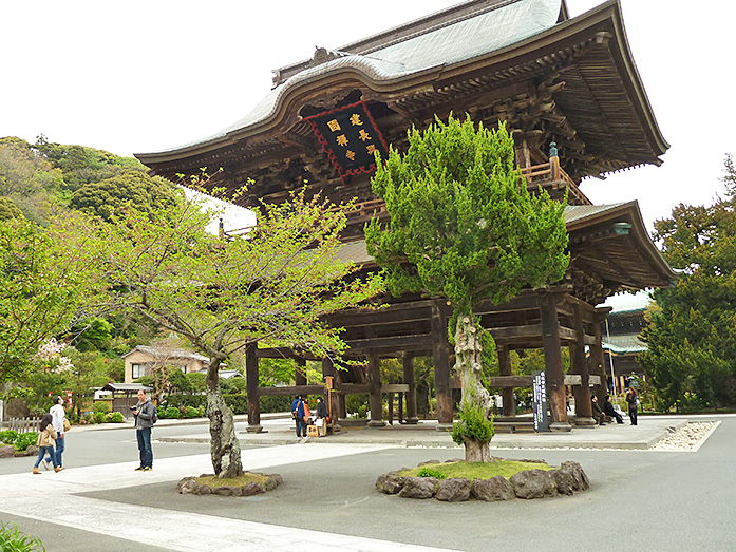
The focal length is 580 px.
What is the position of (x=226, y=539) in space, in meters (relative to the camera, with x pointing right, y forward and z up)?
(-1.45, 5.95, -2.70)

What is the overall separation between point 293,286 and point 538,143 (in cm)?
974

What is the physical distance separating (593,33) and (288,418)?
2936 cm

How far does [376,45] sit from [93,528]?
20.8m

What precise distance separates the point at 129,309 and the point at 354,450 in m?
7.53

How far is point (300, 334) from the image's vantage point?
975cm

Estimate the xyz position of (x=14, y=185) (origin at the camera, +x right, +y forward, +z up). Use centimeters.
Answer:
(-3840, 6306, 986)

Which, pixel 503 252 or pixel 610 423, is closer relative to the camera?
pixel 503 252

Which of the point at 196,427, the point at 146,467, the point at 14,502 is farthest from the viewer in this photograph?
the point at 196,427

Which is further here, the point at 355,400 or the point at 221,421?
the point at 355,400

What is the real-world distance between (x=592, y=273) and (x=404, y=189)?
10.8 m

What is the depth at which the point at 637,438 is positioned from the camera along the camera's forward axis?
1327cm

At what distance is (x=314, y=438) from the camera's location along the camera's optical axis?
17.7 m

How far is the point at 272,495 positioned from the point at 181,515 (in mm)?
1687

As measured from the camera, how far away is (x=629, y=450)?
495 inches

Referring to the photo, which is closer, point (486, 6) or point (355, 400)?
point (486, 6)

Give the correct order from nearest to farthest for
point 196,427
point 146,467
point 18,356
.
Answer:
1. point 18,356
2. point 146,467
3. point 196,427

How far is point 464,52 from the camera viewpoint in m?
17.8

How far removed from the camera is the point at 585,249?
48.1 ft

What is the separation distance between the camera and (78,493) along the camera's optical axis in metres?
9.55

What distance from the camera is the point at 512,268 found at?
8.79 m

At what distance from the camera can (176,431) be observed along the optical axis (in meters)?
27.5

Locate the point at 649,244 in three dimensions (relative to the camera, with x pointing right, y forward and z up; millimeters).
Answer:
(7204, 14844, 809)
